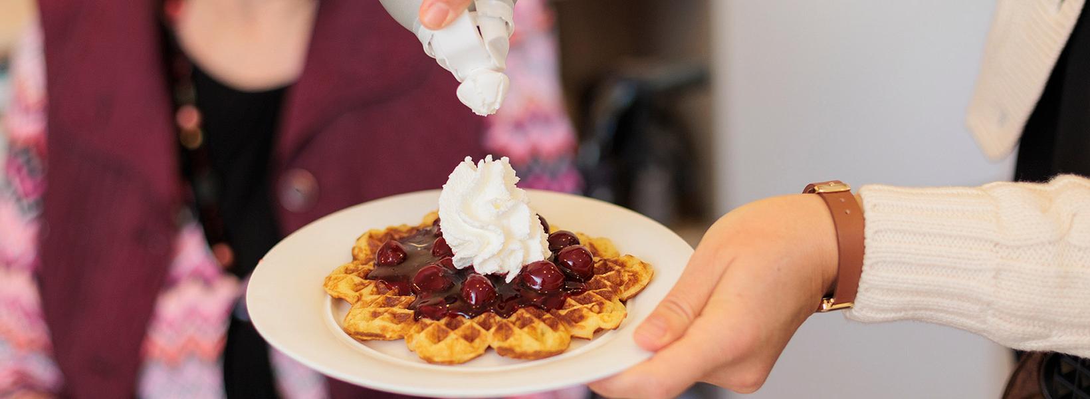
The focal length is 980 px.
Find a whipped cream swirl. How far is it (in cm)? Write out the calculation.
Location: (490, 219)
Edges: (459, 163), (518, 272)
Size in pixels = √((518 − 459)² + (272 − 163)²) = 124 px
Real size ≈ 6.7 cm
Distance = focal length × real size ÷ size in pixels = 980 × 6.7 ÷ 124 = 53.0 cm
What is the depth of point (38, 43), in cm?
69.1
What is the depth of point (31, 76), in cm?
69.1
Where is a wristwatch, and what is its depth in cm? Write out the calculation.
Location: (844, 242)
Edges: (838, 180), (847, 308)
Size in pixels = √((847 − 838)² + (308 − 180)²) = 128 px
Real size ≈ 6.4 cm
Distance = focal length × real size ÷ size in pixels = 980 × 6.4 ÷ 128 = 49.0 cm
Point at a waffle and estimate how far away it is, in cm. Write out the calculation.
Location: (486, 326)
Edges: (329, 293), (650, 280)
Size in pixels = √((650 − 329)² + (293 − 280)²) = 321 px
Real size ≈ 16.0 cm
Distance = focal length × real size ÷ size in pixels = 980 × 16.0 ÷ 321 = 48.8 cm
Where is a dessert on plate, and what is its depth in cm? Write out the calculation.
Location: (484, 277)
Edges: (327, 277), (651, 274)
Size in pixels = √((651 − 327)² + (277 − 274)²) = 324 px
Real size ≈ 17.3 cm
Distance = focal length × real size ÷ size in pixels = 980 × 17.3 ÷ 324 = 52.3 cm
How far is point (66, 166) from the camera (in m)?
0.683
